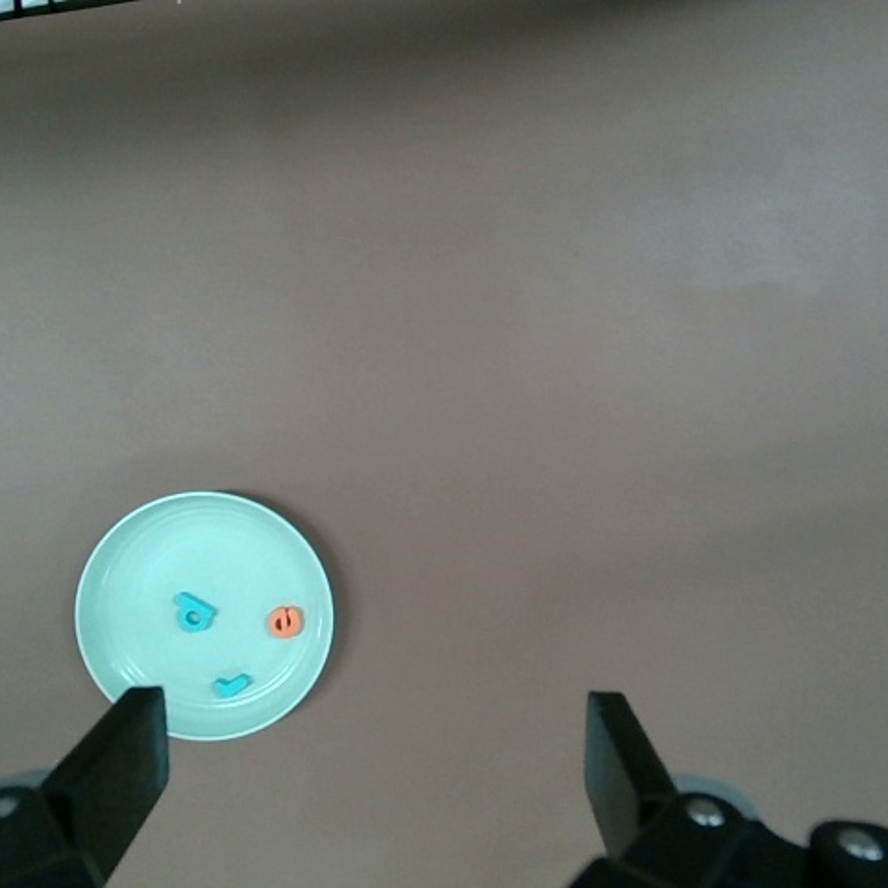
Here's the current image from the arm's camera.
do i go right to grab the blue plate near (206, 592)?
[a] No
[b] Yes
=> [a]
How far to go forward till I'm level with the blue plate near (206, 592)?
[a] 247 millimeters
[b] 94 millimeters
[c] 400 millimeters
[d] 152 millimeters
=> [c]
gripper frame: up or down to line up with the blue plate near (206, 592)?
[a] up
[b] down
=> [b]
